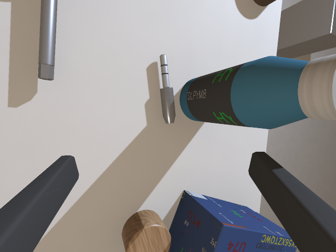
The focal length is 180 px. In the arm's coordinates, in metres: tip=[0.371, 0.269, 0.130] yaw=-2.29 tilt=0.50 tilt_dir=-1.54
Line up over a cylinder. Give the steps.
Cylinder: at (146, 233)
Spot straight below the gripper: (135, 141)
Gap right in the image ≈ 0.001 m
Gap up in the image ≈ -0.074 m
Image right, in the arm's axes = (cos(yaw), sin(yaw)) = (cos(-2.29), sin(-2.29)) = (-0.659, -0.752)
Image up, in the arm's axes = (-sin(yaw), cos(yaw)) = (0.752, -0.659)
Move = gap right × image right + gap up × image up = 0.001 × (-0.659, -0.752) + (-0.074) × (0.752, -0.659) = (-0.056, 0.048) m
Goal = tip + move = (0.371, 0.269) + (-0.056, 0.048) = (0.315, 0.317) m
Length of the move = √((-0.056)² + 0.048²) = 0.074 m
Lined up already (within 0.02 m)? 0.074 ≥ 0.02, so no
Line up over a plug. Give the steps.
Plug: at (166, 93)
Spot straight below the gripper: (135, 141)
Gap right in the image ≈ 0.028 m
Gap up in the image ≈ 0.043 m
Image right, in the arm's axes = (cos(yaw), sin(yaw)) = (cos(-2.29), sin(-2.29)) = (-0.659, -0.752)
Image up, in the arm's axes = (-sin(yaw), cos(yaw)) = (0.752, -0.659)
Move = gap right × image right + gap up × image up = 0.028 × (-0.659, -0.752) + 0.043 × (0.752, -0.659) = (0.014, -0.049) m
Goal = tip + move = (0.371, 0.269) + (0.014, -0.049) = (0.385, 0.220) m
Length of the move = √(0.014² + (-0.049)²) = 0.051 m
Lined up already (within 0.02 m)? 0.051 ≥ 0.02, so no
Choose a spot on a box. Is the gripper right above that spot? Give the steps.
Box: at (224, 227)
Spot straight below the gripper: (135, 141)
Gap right in the image ≈ 0.051 m
Gap up in the image ≈ -0.059 m
Image right, in the arm's axes = (cos(yaw), sin(yaw)) = (cos(-2.29), sin(-2.29)) = (-0.659, -0.752)
Image up, in the arm's axes = (-sin(yaw), cos(yaw)) = (0.752, -0.659)
Move = gap right × image right + gap up × image up = 0.051 × (-0.659, -0.752) + (-0.059) × (0.752, -0.659) = (-0.078, 0.001) m
Goal = tip + move = (0.371, 0.269) + (-0.078, 0.001) = (0.293, 0.270) m
Length of the move = √((-0.078)² + 0.001²) = 0.078 m
Lined up (within 0.02 m)? 0.078 ≥ 0.02, so no
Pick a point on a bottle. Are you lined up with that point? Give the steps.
Bottle: at (263, 93)
Spot straight below the gripper: (135, 141)
Gap right in the image ≈ 0.051 m
Gap up in the image ≈ 0.038 m
Image right, in the arm's axes = (cos(yaw), sin(yaw)) = (cos(-2.29), sin(-2.29)) = (-0.659, -0.752)
Image up, in the arm's axes = (-sin(yaw), cos(yaw)) = (0.752, -0.659)
Move = gap right × image right + gap up × image up = 0.051 × (-0.659, -0.752) + 0.038 × (0.752, -0.659) = (-0.005, -0.063) m
Goal = tip + move = (0.371, 0.269) + (-0.005, -0.063) = (0.366, 0.206) m
Length of the move = √((-0.005)² + (-0.063)²) = 0.063 m
Lined up (within 0.02 m)? 0.063 ≥ 0.02, so no
